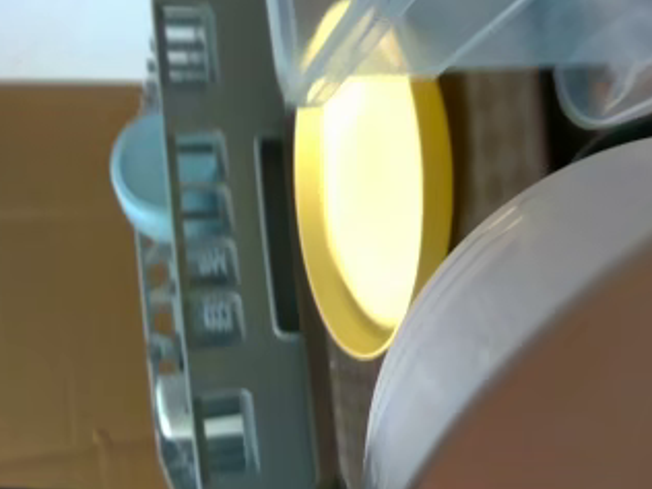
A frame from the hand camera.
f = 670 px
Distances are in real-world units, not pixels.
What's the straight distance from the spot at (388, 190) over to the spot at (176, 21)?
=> 23.9 cm
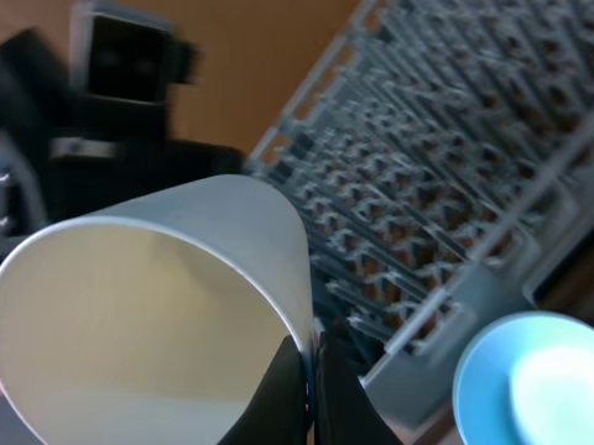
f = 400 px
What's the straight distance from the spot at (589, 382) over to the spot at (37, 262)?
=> 34.5 cm
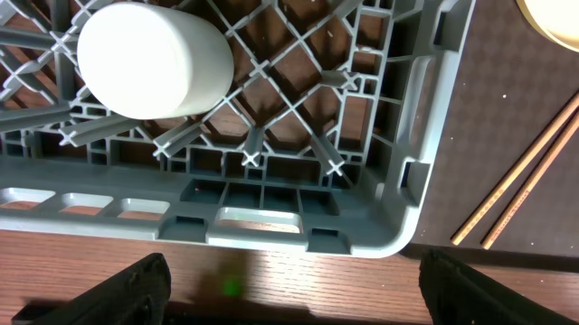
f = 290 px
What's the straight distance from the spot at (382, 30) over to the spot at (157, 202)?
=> 22.4 cm
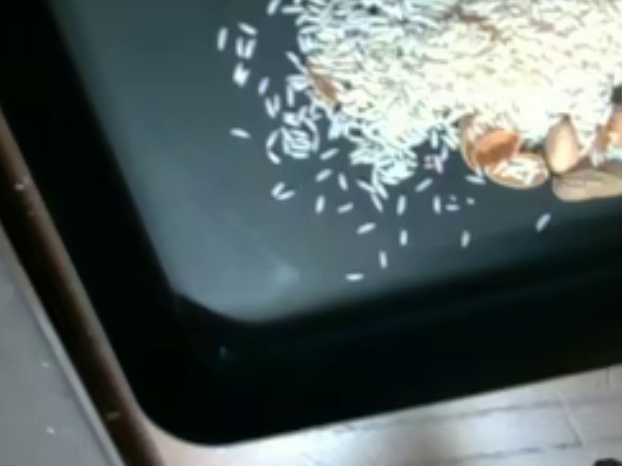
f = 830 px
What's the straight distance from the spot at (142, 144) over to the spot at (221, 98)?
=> 3.2 cm
